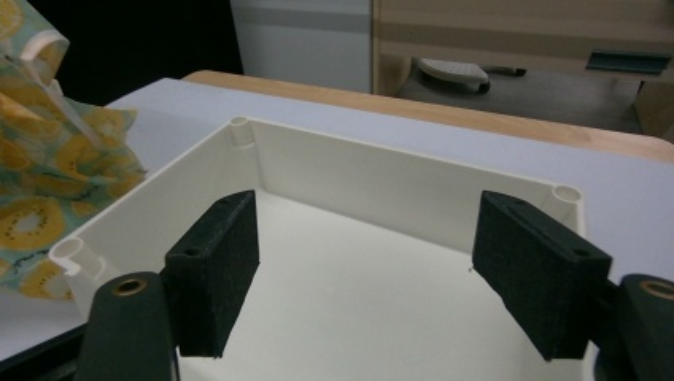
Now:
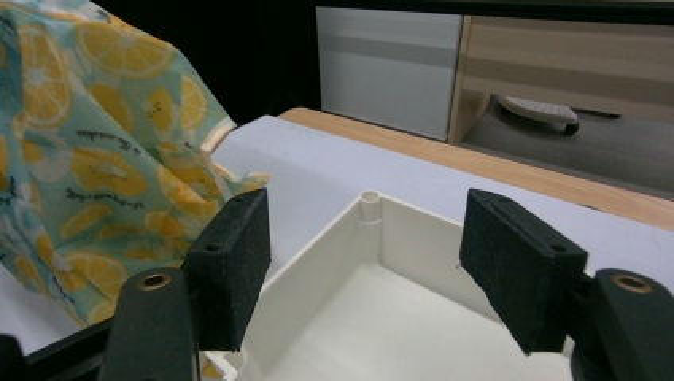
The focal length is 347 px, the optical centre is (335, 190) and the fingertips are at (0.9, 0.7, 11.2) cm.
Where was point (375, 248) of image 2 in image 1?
[255, 174]
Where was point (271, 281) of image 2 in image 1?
[127, 196]
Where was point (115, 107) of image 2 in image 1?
out of view
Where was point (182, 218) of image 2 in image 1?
[19, 139]
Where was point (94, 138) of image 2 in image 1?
out of view
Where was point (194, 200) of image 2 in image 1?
[26, 116]
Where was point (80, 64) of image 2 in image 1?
out of view
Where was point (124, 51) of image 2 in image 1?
out of view
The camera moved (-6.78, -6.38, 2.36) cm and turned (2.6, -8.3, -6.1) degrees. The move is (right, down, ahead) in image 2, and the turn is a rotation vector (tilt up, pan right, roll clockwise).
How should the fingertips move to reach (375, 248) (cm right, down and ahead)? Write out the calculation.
In image 1: (255, 174)
Lens distortion: small
Without the rotation = (255, 174) rotated by (-2.6, 8.3, 6.1) degrees = (308, 184)
Disparity in x = 308 − 375 = -67 px
Pixels from centre = 308 − 335 = -27 px
Depth = (focal length × move right − pixels from centre × move ahead) ÷ disparity = (347 × (-6.78) − (-27) × 2.36) ÷ (-67) = (-2352.66 − (-63.72)) ÷ (-67) = -2288.94 ÷ (-67) = 34.2 cm
Right of the camera = (x − centre x) × depth ÷ focal length = (375 − 335) × 34.2 ÷ 347 = 3.9 cm
Down from the camera = (y − centre y) × depth ÷ focal length = (248 − 190) × 34.2 ÷ 347 = 5.7 cm
From the fingertips = (right, down, depth) − fingertips = (3.9, 5.7, 34.2) − (0.9, 0.7, 11.2) = (3.0, 5.0, 23.0) cm
Between the fingers? no
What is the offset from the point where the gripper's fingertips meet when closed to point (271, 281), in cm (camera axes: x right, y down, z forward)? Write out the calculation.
In image 1: (127, 196)
Lens distortion: small
Without the rotation = (127, 196) rotated by (-2.6, 8.3, 6.1) degrees = (190, 193)
Disparity in y = 193 − 281 = -88 px
Pixels from centre = 193 − 190 = 3 px
Depth = (focal length × move down − pixels from centre × move ahead) ÷ disparity = (347 × (-6.38) − 3 × 2.36) ÷ (-88) = (-2213.86 − 7.08) ÷ (-88) = -2220.94 ÷ (-88) = 25.2 cm
Right of the camera = (x − centre x) × depth ÷ focal length = (271 − 335) × 25.2 ÷ 347 = -4.6 cm
Down from the camera = (y − centre y) × depth ÷ focal length = (281 − 190) × 25.2 ÷ 347 = 6.6 cm
From the fingertips = (right, down, depth) − fingertips = (-4.6, 6.6, 25.2) − (0.9, 0.7, 11.2) = (-5.5, 5.9, 14.0) cm
Between the fingers? no
